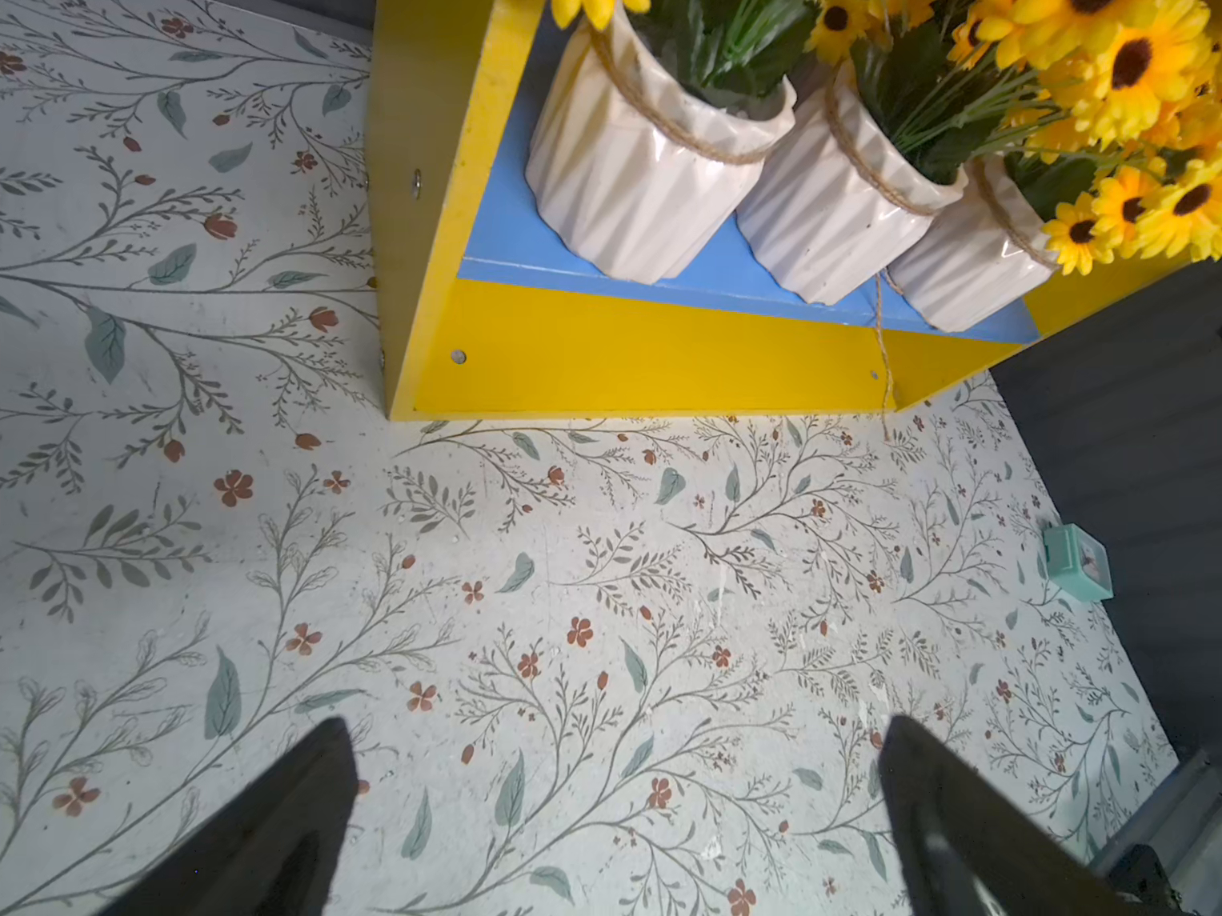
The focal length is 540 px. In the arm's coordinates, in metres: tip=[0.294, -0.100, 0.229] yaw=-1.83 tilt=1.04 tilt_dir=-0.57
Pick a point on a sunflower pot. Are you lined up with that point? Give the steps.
Sunflower pot: at (644, 166)
Going straight down, the gripper lands at: (418, 746)
Error right in the image ≈ 0.019 m
Error up in the image ≈ 0.172 m
Image right, in the arm's axes = (cos(yaw), sin(yaw)) = (cos(-1.83), sin(-1.83)) = (-0.256, -0.967)
Image up, in the arm's axes = (-sin(yaw), cos(yaw)) = (0.967, -0.256)
Move = error right * image right + error up * image up = 0.019 * (-0.256, -0.967) + 0.172 * (0.967, -0.256) = (0.161, -0.062) m
Goal = tip + move = (0.294, -0.100) + (0.161, -0.062) = (0.455, -0.162) m
Length of the move = sqrt(0.161^2 + (-0.062)^2) = 0.173 m
Lined up (within 0.02 m)? 0.173 >= 0.02, so no
